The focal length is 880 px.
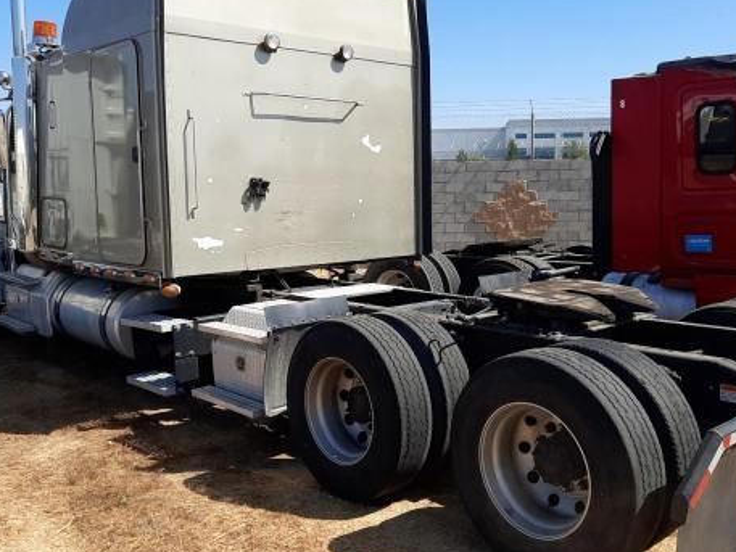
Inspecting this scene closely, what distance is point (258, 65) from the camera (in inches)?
257

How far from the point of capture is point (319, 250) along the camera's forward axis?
713 centimetres

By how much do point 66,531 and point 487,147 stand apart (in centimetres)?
4229

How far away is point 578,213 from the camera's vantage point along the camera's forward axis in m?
14.3

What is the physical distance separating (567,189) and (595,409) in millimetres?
11313

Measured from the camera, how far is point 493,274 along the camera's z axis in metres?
9.09

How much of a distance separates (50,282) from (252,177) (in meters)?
2.61

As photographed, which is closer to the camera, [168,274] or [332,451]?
[332,451]

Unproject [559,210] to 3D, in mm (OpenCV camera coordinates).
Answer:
(3192, -1100, 14454)

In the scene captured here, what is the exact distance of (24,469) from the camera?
560 cm

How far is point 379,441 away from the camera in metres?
4.53

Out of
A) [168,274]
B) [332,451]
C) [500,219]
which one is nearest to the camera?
[332,451]

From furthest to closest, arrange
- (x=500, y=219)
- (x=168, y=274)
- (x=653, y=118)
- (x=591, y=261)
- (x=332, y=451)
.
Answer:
(x=500, y=219) → (x=591, y=261) → (x=653, y=118) → (x=168, y=274) → (x=332, y=451)

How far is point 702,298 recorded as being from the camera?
739 cm

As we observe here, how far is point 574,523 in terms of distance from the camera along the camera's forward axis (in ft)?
12.1

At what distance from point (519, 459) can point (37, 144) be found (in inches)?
228

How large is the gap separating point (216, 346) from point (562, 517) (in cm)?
289

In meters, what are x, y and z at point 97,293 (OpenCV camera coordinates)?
(-2.22, 0.14, 7.37)

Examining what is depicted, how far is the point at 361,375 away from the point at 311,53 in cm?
313

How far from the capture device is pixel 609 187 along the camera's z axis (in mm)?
8087

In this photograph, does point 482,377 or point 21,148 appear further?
point 21,148

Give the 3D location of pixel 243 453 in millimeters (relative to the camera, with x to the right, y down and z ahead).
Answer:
(-802, 1151, 5782)

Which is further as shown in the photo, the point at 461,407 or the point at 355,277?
the point at 355,277
